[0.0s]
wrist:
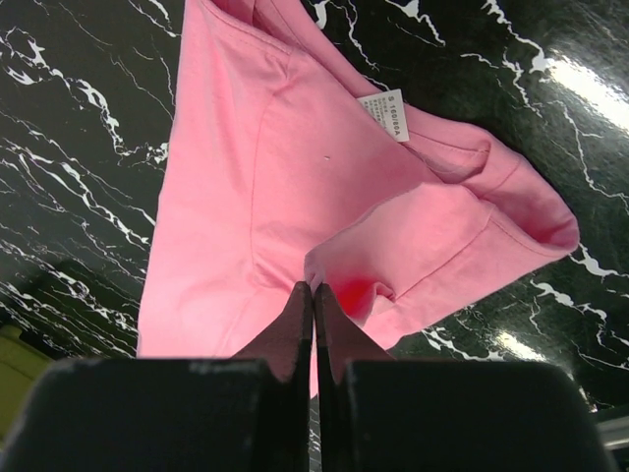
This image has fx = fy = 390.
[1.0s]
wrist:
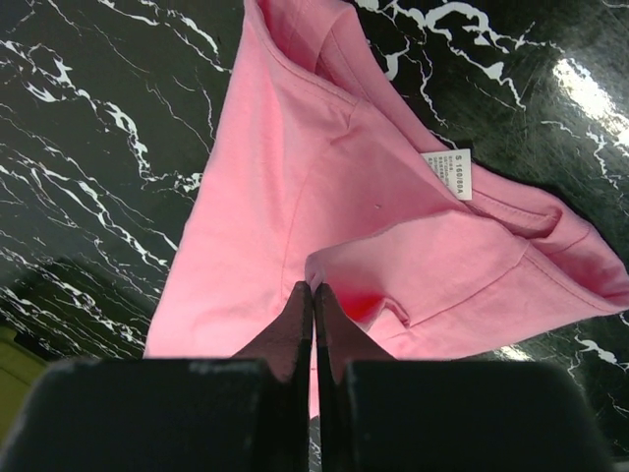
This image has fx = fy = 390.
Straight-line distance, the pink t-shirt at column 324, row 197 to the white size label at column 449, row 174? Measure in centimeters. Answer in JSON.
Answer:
{"result_cm": 7.9}
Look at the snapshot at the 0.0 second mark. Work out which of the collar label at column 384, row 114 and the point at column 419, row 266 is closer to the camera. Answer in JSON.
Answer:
{"result": "collar label at column 384, row 114"}
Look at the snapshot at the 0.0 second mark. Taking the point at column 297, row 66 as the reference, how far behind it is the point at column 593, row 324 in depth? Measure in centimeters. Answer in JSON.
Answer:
{"result_cm": 5.2}
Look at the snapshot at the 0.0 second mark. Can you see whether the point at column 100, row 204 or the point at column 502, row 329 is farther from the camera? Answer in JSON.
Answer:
{"result": "point at column 100, row 204"}
